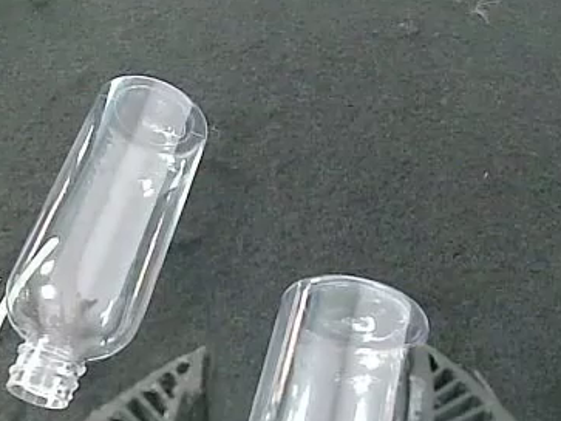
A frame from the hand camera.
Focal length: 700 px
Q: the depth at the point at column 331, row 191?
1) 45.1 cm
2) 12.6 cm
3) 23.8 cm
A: 3
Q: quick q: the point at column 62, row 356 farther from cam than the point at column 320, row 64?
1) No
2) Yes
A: 1
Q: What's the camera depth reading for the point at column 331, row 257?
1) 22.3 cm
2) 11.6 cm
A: 1
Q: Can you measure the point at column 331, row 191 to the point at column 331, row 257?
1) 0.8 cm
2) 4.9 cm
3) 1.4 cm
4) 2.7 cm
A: 4
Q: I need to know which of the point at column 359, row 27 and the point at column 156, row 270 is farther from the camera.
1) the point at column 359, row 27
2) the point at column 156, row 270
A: 1
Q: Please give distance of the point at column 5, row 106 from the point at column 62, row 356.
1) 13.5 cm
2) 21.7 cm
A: 1
